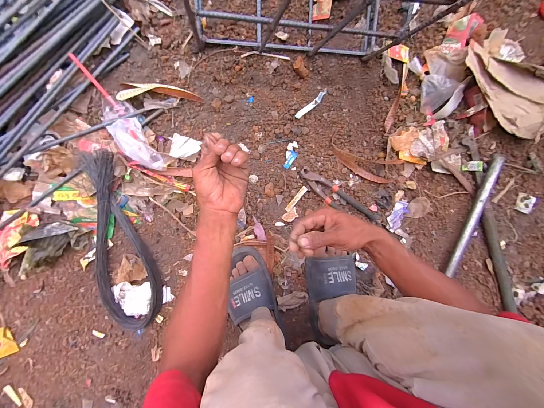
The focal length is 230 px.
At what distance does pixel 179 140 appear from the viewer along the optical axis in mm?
496

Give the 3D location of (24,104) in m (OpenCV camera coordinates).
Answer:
(-0.491, -0.197, 0.459)

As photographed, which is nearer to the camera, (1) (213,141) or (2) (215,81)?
(1) (213,141)

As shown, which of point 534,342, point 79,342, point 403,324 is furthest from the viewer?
point 79,342

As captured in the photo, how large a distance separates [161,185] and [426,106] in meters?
0.658

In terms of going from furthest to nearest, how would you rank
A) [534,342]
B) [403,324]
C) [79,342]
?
[79,342]
[403,324]
[534,342]

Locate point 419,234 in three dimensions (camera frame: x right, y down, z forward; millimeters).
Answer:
(382, 78, 598)

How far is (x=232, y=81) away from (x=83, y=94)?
311 millimetres

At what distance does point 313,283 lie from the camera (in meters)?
0.534

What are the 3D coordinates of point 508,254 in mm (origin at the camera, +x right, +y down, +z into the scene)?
(646, 138, 629)

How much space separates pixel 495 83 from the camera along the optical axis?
0.565 m

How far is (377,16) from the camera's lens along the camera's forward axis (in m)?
0.523

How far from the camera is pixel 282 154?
0.545m

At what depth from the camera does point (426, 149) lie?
55.7 cm

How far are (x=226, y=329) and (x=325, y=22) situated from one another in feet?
2.467

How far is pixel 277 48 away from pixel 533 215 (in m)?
0.828

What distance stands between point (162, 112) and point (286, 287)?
48.9cm

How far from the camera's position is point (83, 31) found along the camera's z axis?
1.514 feet

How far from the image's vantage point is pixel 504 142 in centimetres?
59.7

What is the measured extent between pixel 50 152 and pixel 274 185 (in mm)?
478

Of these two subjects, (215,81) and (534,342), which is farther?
(215,81)

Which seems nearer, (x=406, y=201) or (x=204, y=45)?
(x=204, y=45)

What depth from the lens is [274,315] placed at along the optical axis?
20.95 inches
